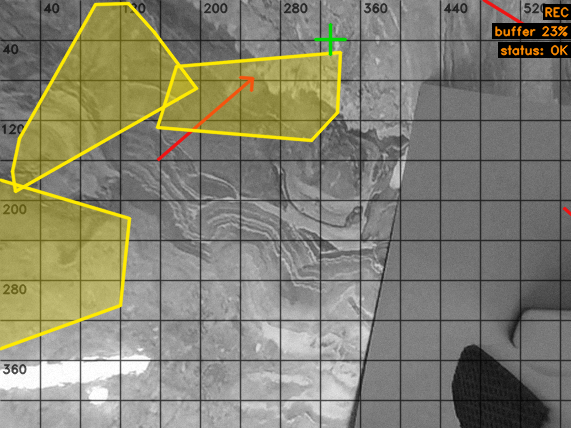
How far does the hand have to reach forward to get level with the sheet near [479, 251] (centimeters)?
9.3 centimeters.
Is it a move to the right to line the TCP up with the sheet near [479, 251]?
Yes.
